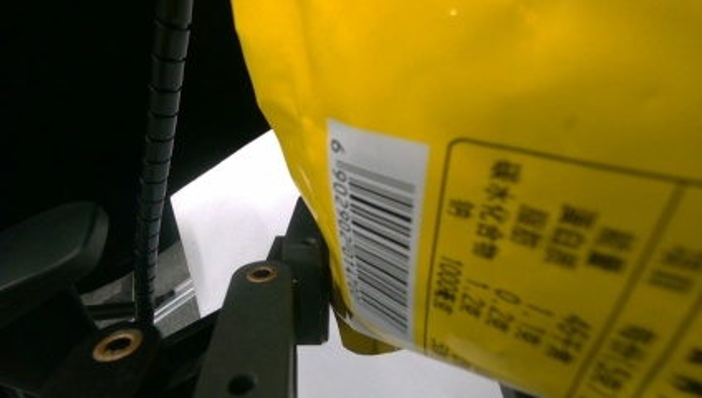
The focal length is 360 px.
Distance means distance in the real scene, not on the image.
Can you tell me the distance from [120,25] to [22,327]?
58.7 cm

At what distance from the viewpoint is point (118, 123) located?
2.479 ft

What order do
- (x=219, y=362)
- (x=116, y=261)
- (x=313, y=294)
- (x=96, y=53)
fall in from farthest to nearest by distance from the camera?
1. (x=116, y=261)
2. (x=96, y=53)
3. (x=313, y=294)
4. (x=219, y=362)

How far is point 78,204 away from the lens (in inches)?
11.11

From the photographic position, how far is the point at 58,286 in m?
0.238

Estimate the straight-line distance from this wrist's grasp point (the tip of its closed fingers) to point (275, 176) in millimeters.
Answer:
258

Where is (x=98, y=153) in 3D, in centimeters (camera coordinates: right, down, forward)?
(-54.7, -9.8, 77.6)

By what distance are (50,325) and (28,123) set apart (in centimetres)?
60.0

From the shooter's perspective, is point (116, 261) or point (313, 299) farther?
point (116, 261)

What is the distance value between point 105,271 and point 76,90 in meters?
0.728

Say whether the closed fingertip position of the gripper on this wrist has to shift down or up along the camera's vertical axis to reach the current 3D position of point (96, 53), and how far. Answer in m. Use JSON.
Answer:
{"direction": "up", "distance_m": 0.271}

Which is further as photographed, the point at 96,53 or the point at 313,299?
the point at 96,53

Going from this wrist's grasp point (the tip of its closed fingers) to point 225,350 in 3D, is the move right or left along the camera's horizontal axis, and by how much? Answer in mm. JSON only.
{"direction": "left", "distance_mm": 29}

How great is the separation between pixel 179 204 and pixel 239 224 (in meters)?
0.098

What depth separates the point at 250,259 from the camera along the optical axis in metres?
0.293

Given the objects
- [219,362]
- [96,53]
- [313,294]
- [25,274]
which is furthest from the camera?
[96,53]

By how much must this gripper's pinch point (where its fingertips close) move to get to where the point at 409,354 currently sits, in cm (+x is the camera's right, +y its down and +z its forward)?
(2.4, 8.0, 8.8)

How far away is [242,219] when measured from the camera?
331mm

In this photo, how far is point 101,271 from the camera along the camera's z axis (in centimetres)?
117.3

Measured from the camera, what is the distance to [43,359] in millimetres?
279

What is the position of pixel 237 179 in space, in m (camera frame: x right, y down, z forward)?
(-0.117, -0.019, 0.374)

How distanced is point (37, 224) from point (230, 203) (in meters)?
0.147

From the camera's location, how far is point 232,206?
348 millimetres

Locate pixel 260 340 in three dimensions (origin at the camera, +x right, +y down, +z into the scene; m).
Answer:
(-0.015, 0.024, 0.061)

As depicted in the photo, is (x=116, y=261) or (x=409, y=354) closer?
(x=409, y=354)

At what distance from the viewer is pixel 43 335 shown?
0.270 m

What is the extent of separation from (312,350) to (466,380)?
0.092 meters
